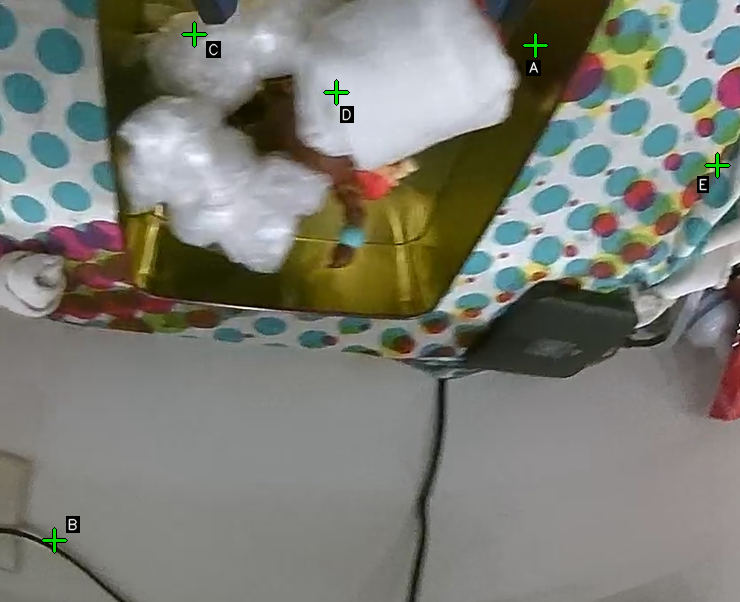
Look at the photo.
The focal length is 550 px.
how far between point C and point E ~30.1 centimeters
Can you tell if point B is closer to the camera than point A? no
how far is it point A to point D ~9.4 centimeters
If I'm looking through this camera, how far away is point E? ~27.9 centimeters
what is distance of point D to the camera ~13.6 centimeters
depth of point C ~15.0 centimeters
